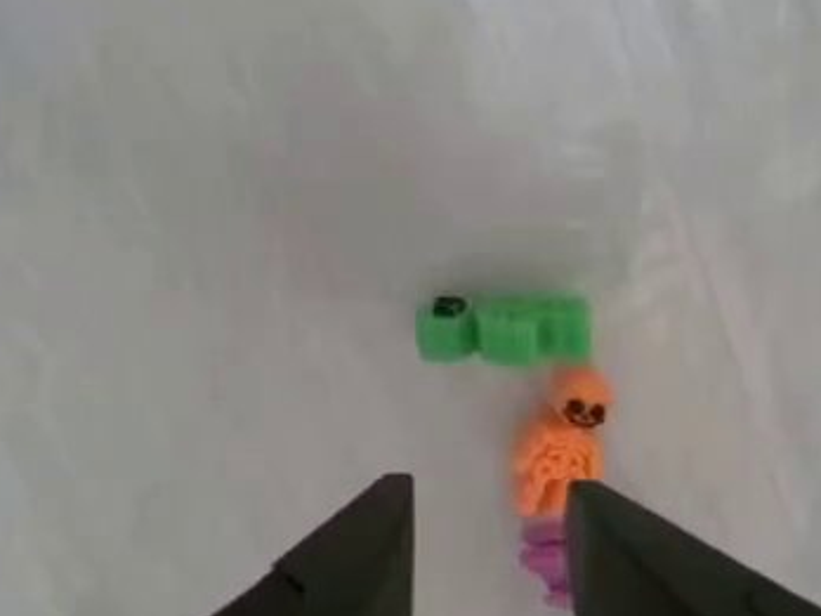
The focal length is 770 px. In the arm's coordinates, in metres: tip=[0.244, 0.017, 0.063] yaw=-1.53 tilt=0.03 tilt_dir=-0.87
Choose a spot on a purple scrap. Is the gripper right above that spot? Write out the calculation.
Purple scrap: at (546, 555)
Going straight down, the gripper lands at: (459, 375)
Offset right in the picture: about 0.020 m
Offset up in the picture: about -0.042 m
Picture right, in the arm's axes = (cos(yaw), sin(yaw)) = (cos(-1.53), sin(-1.53)) = (0.041, -0.999)
Picture up, in the arm's axes = (-sin(yaw), cos(yaw)) = (0.999, 0.041)
Move = offset right * picture right + offset up * picture up = 0.020 * (0.041, -0.999) + (-0.042) * (0.999, 0.041) = (-0.041, -0.022) m
New position = tip + move = (0.244, 0.017) + (-0.041, -0.022) = (0.203, -0.005) m
Length of the move = sqrt((-0.041)^2 + (-0.022)^2) = 0.047 m
Lined up (within 0.02 m)? 0.047 >= 0.02, so no
